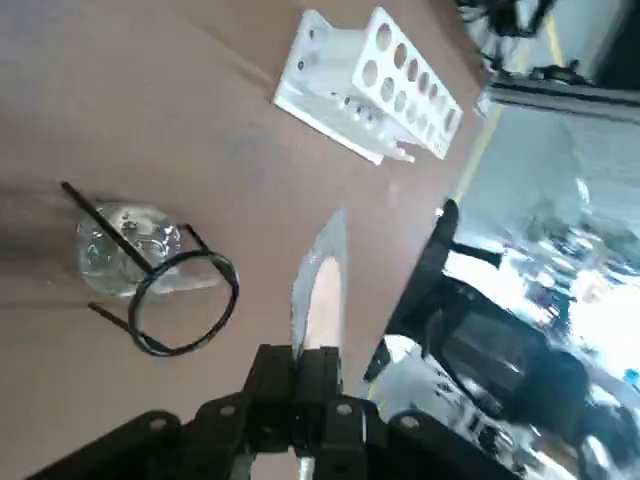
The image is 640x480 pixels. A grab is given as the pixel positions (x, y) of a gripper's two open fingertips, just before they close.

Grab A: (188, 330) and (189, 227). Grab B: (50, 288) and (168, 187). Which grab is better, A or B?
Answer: A

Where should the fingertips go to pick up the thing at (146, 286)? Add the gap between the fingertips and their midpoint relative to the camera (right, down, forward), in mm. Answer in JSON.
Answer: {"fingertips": [[117, 331], [211, 241]], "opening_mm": 90, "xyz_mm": [-113, 29, 280]}

